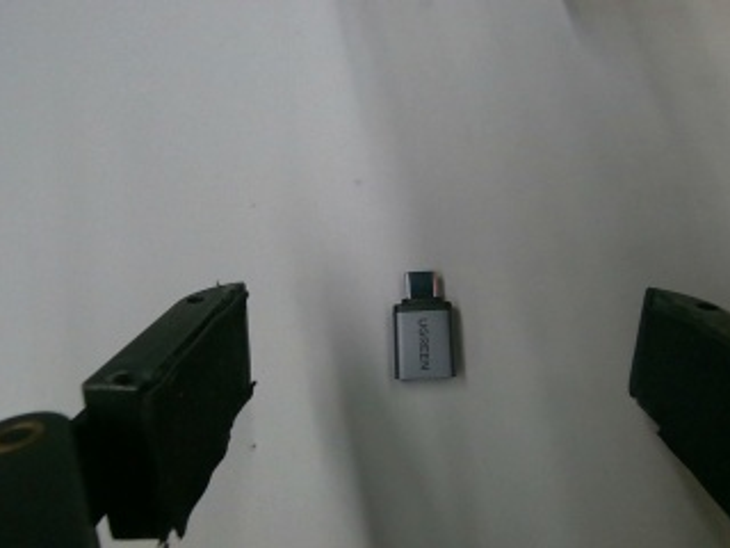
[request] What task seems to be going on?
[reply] The gripper seems to be lining up to pick up the small adapter from the white surface.
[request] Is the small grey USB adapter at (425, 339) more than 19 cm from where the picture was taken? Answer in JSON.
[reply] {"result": false}
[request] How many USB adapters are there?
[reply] Just one
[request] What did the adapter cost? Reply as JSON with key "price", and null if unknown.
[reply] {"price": null}
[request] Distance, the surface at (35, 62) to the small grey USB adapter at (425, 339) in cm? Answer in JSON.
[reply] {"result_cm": 14.7}
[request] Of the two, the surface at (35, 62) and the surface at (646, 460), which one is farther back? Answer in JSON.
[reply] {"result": "surface at (35, 62)"}
